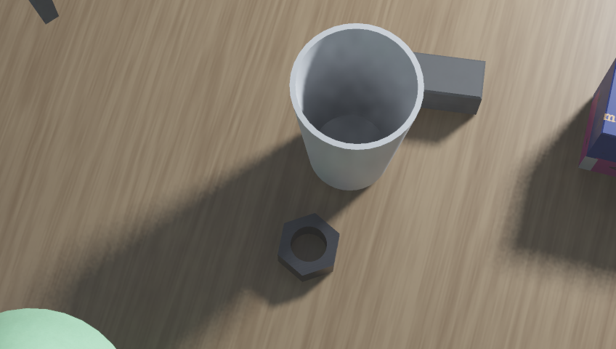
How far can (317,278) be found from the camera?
0.779 meters

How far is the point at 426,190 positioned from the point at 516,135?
0.209 feet

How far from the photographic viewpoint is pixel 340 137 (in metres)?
0.799

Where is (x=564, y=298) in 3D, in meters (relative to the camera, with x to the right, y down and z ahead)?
(0.146, 0.070, 0.776)

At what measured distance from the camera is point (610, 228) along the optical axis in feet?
2.586

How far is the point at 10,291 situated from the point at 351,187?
20.4 centimetres

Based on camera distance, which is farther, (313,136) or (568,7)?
(568,7)

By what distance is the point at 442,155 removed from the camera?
31.51 inches

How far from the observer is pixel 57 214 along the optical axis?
78.9cm

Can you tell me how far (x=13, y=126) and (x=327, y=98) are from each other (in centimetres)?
18.8

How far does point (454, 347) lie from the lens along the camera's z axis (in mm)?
768

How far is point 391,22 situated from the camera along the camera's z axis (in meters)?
0.824

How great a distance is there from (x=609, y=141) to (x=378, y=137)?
0.135 m

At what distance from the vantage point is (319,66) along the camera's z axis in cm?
72.9

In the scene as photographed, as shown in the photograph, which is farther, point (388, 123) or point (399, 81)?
point (388, 123)

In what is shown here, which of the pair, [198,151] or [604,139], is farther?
[198,151]

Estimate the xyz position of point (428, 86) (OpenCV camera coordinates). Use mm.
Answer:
(69, -51, 782)
